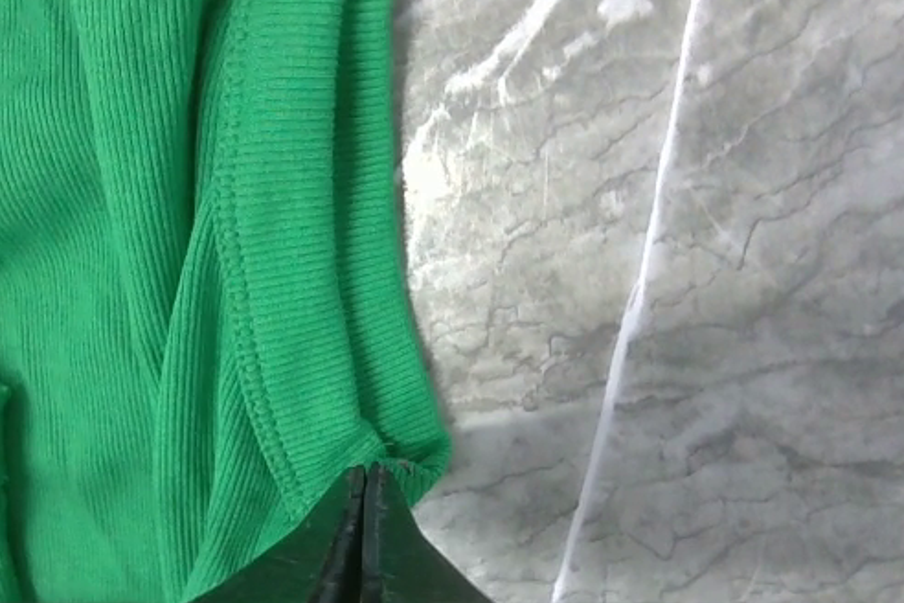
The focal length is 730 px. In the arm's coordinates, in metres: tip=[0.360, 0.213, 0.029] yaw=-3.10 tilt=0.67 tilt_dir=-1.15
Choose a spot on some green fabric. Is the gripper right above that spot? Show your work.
Green fabric: pixel (103, 329)
Going straight down, the gripper lands at: (387, 466)
Gap right in the picture ≈ -0.066 m
Gap up in the picture ≈ 0.029 m
Picture right, in the arm's axes = (cos(yaw), sin(yaw)) = (cos(-3.10), sin(-3.10)) = (-0.999, -0.042)
Picture up, in the arm's axes = (-sin(yaw), cos(yaw)) = (0.042, -0.999)
Move = gap right · picture right + gap up · picture up = -0.066 · (-0.999, -0.042) + 0.029 · (0.042, -0.999) = (0.067, -0.026) m
Goal = tip + move = (0.360, 0.213) + (0.067, -0.026) = (0.427, 0.187) m
Length of the move = √(0.067² + (-0.026)²) = 0.072 m
Lined up (within 0.02 m)? 0.072 ≥ 0.02, so no
